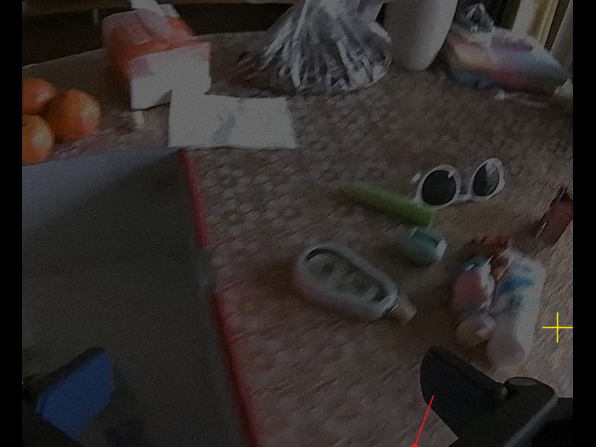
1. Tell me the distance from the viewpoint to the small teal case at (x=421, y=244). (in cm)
About 39.2 cm from the camera.
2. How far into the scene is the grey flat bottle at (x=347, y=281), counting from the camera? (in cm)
Estimated at 36.4 cm.
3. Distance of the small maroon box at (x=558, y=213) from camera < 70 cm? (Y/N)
Y
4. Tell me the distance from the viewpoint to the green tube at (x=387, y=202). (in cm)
Its depth is about 43.3 cm.
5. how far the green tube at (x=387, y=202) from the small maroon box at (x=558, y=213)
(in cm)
I get 17.1 cm.
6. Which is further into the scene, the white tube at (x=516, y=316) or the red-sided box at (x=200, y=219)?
That would be the white tube.
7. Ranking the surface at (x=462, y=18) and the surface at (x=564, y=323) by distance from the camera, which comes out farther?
The surface at (x=462, y=18) lies farther out.
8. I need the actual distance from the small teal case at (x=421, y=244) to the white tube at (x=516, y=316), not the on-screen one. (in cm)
That's roughly 9.9 cm.
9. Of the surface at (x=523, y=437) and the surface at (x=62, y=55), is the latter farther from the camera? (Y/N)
Y
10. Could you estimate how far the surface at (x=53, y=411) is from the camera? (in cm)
Approximately 9.1 cm.
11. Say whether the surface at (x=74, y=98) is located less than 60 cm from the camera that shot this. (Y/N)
Y
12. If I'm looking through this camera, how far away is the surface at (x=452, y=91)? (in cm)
62.0 cm.
